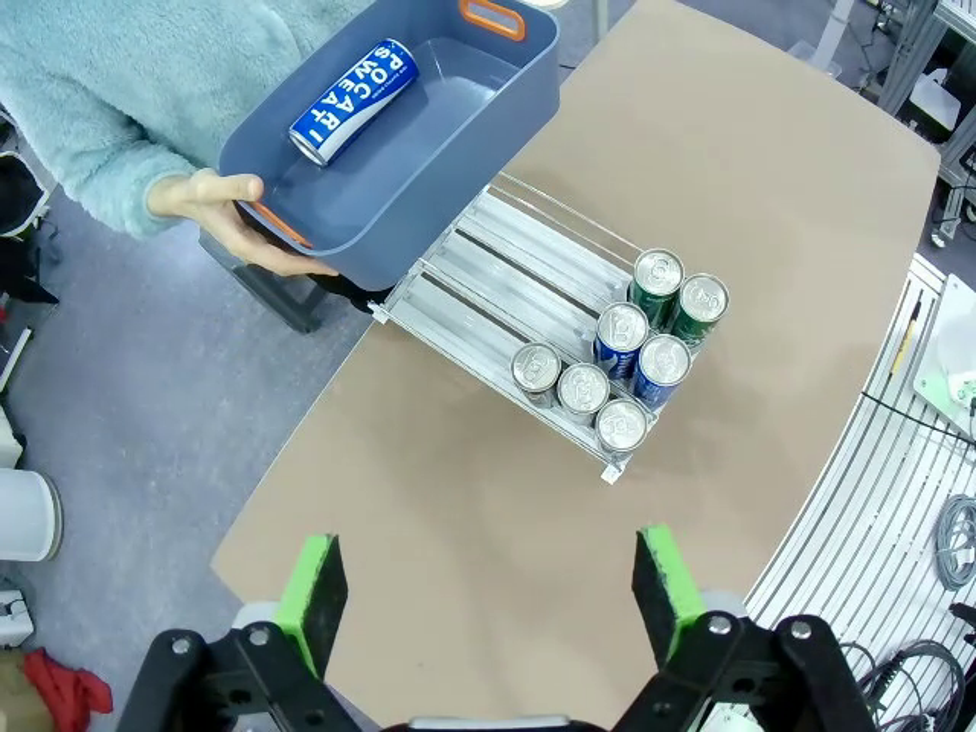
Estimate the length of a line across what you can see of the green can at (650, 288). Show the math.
Physical size ≈ 4.7 cm
Edge pixels: (632, 283), (676, 296)
Size in the image = √((676 − 632)² + (296 − 283)²) = 46 px
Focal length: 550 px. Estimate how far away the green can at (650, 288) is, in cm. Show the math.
Distance from the camera = focal length × physical size ÷ size in the image = 550 × 4.7 ÷ 46 = 56.2 cm
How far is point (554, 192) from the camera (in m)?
0.727
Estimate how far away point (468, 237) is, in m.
0.731
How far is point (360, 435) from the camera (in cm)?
69.9
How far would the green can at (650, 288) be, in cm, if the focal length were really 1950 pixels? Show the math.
Distance from the camera = focal length × physical size ÷ size in the image = 1950 × 4.7 ÷ 46 = 199.2 cm
